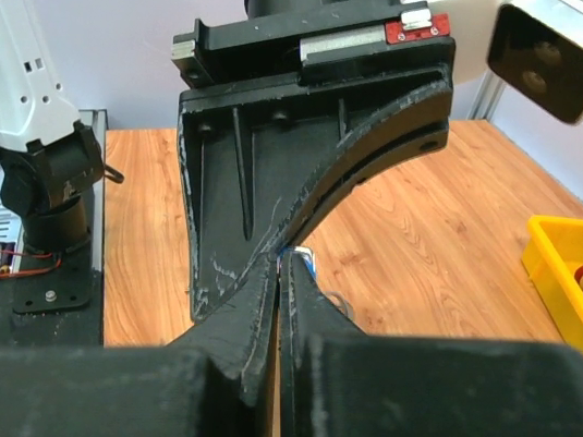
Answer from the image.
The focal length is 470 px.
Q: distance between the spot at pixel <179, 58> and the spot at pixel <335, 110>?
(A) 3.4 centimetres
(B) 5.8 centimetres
(B) 5.8 centimetres
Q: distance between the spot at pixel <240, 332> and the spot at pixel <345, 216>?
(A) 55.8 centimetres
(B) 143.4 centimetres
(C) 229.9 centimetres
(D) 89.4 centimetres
(A) 55.8 centimetres
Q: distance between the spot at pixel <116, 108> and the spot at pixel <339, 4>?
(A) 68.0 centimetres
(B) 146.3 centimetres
(A) 68.0 centimetres
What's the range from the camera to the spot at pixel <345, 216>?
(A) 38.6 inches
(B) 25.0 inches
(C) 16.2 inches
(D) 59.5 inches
(B) 25.0 inches
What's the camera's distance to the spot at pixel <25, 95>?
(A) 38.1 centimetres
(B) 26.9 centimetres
(A) 38.1 centimetres
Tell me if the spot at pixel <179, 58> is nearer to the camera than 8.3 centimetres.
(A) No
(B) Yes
(A) No
